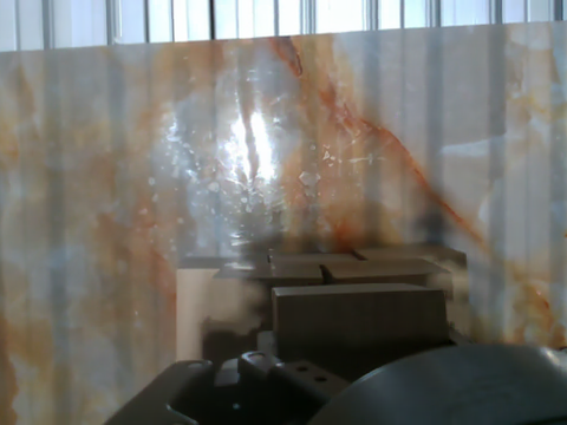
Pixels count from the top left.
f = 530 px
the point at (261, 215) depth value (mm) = 386
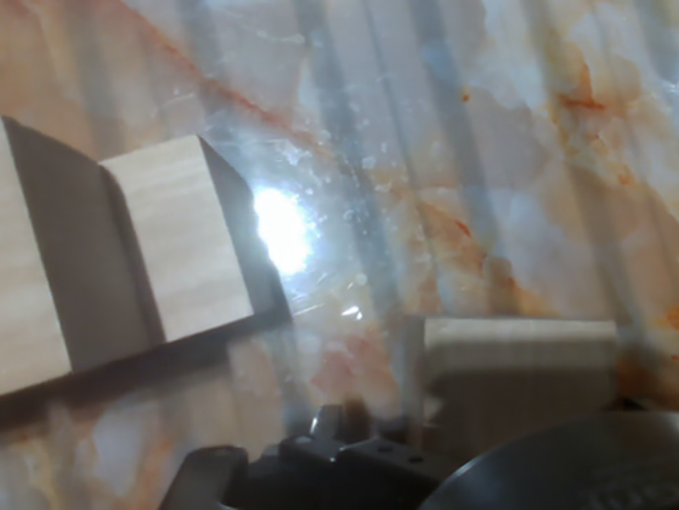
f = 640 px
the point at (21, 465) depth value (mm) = 251
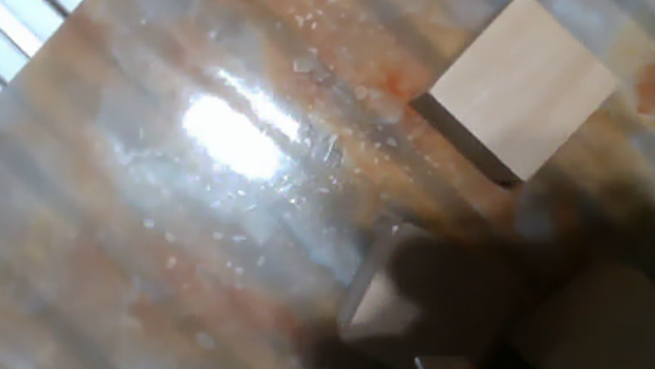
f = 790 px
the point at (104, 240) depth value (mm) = 395
